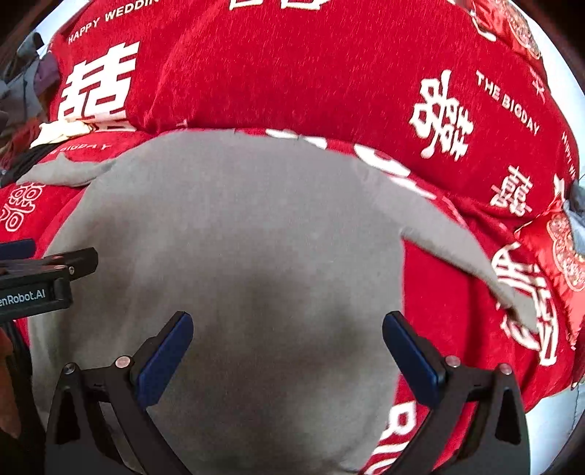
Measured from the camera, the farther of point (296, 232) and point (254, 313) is point (296, 232).
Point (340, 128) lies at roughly 39 cm from the camera.
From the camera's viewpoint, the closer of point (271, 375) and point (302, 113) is point (271, 375).
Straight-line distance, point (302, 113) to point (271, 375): 43 cm.
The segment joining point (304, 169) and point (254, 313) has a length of 20 cm.
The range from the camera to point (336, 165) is 32 cm.
